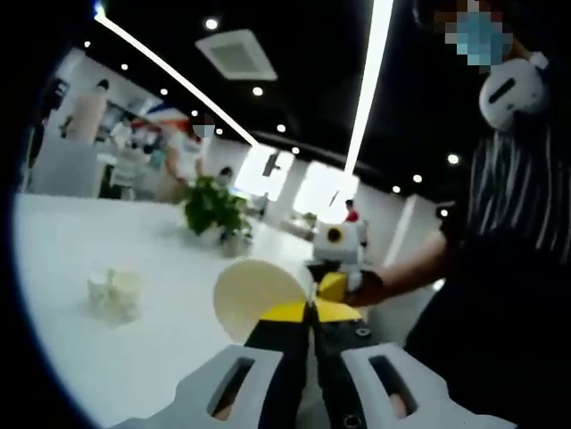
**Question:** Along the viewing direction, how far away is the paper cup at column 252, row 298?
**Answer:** About 11.0 centimetres.

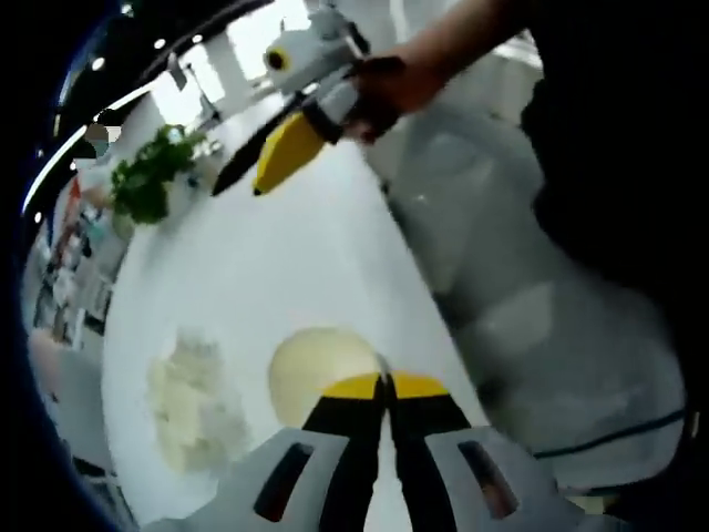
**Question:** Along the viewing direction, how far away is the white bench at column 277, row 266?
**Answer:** About 33.0 centimetres.

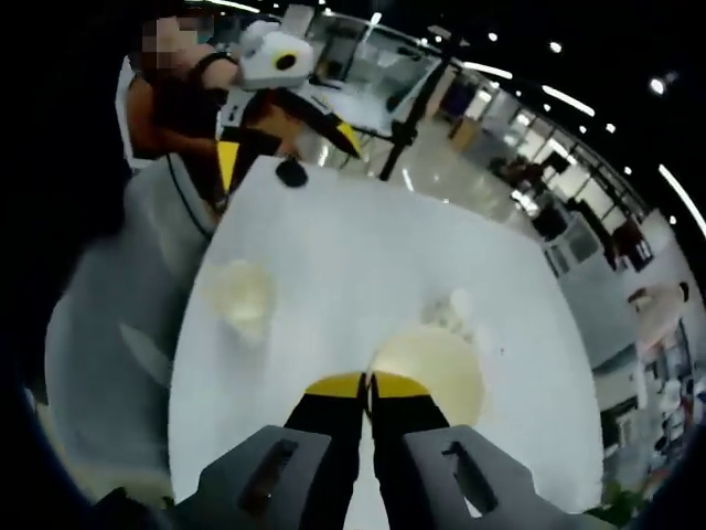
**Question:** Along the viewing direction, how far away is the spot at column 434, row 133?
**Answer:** About 469.4 centimetres.

